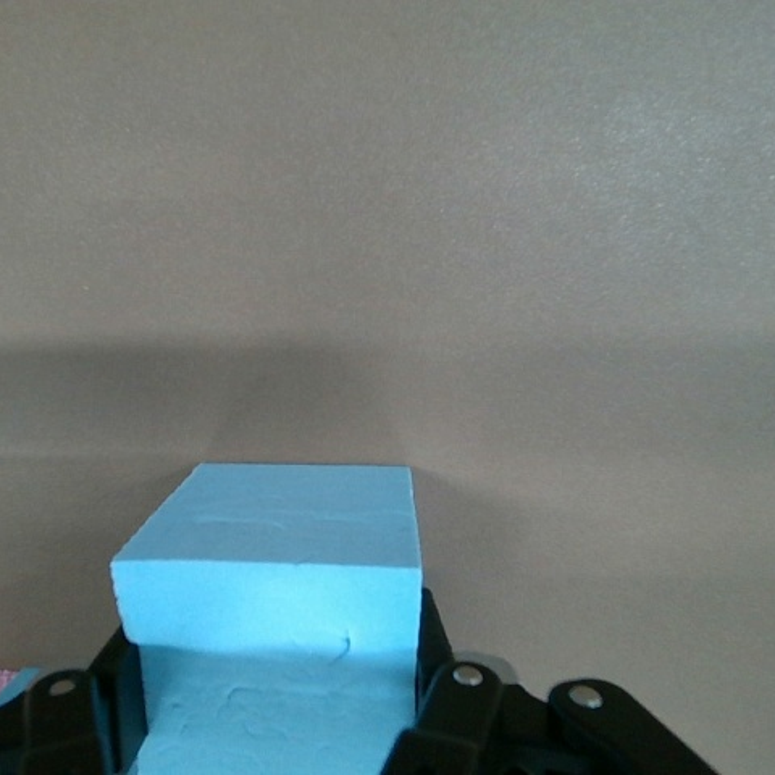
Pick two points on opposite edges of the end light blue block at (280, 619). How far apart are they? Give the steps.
True size ≈ 5.9 cm
Edge pixels: (121, 619), (418, 619)
Apparent size = 418 - 121 = 297 px
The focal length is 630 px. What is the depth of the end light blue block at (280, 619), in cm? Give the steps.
Depth = focal length × true size / apparent size = 630 × 5.9 / 297 = 12.5 cm
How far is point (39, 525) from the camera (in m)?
0.189
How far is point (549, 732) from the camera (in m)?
0.104
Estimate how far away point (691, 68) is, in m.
0.151
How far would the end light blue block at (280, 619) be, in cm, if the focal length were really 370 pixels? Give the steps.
Depth = focal length × true size / apparent size = 370 × 5.9 / 297 = 7.4 cm
